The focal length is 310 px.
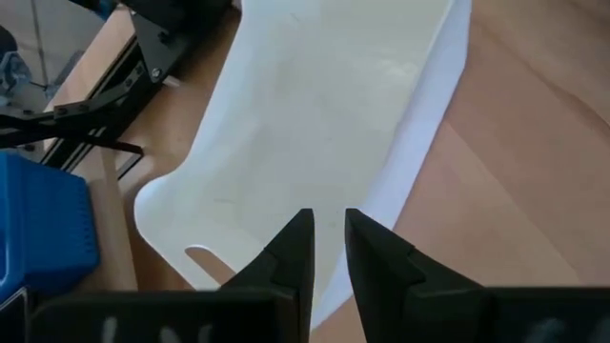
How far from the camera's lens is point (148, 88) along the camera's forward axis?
333 mm

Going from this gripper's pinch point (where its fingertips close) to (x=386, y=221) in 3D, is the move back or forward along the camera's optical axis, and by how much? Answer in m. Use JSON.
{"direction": "forward", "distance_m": 0.071}

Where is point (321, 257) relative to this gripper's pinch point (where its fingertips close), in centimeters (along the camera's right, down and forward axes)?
(0.1, 3.7, 9.0)

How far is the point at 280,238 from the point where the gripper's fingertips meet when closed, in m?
0.034

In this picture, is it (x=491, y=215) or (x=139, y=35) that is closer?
(x=491, y=215)

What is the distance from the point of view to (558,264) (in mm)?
135

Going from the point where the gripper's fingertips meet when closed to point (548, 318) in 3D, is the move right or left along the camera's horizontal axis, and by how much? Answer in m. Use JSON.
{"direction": "right", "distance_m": 0.017}

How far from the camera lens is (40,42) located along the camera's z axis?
222.8cm

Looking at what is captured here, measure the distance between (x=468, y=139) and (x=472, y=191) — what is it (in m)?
0.027

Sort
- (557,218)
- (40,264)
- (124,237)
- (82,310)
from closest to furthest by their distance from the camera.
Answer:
(82,310), (557,218), (40,264), (124,237)

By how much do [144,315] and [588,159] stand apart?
0.580ft

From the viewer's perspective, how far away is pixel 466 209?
158 mm

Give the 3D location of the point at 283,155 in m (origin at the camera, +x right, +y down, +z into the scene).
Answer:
(-0.015, -0.012, 0.228)

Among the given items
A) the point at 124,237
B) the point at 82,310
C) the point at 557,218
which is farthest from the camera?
the point at 124,237

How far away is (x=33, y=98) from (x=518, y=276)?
8.987ft

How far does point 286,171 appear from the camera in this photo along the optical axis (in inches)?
8.86

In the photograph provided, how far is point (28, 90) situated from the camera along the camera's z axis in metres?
2.025

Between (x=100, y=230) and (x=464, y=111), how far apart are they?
0.302m

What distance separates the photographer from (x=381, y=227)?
8.7 centimetres

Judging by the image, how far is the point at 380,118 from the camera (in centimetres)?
19.3

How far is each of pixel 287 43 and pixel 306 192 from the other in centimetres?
12.0

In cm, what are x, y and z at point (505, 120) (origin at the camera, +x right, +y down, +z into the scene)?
(10.2, -2.6, 15.5)

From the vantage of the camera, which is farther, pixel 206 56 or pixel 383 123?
pixel 206 56

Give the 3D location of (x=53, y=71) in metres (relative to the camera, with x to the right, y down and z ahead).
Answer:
(-1.808, -0.719, 2.207)

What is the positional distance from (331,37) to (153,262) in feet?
0.832

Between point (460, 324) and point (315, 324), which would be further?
point (315, 324)

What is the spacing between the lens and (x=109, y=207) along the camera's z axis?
279mm
